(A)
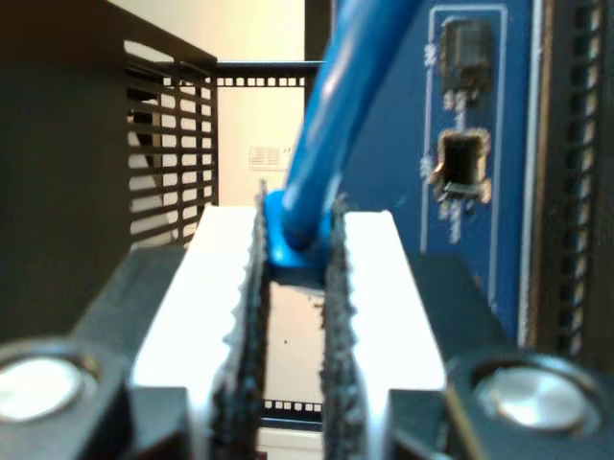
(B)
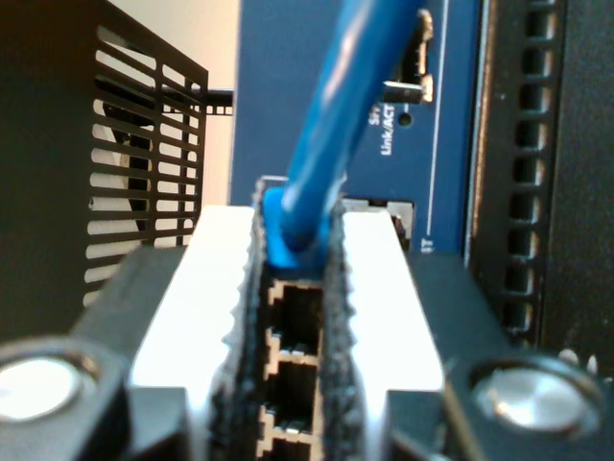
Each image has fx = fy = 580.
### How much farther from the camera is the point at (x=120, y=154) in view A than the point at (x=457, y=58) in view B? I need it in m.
0.26 metres

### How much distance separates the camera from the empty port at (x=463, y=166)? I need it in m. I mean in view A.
0.13 metres

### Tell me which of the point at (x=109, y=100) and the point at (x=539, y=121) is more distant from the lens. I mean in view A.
The point at (x=109, y=100)

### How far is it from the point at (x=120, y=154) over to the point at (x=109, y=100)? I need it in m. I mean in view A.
0.03 metres

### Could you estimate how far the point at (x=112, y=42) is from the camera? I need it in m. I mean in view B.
0.37 metres

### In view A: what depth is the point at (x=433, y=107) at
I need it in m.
0.13 metres

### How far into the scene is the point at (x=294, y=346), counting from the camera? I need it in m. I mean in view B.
0.11 metres

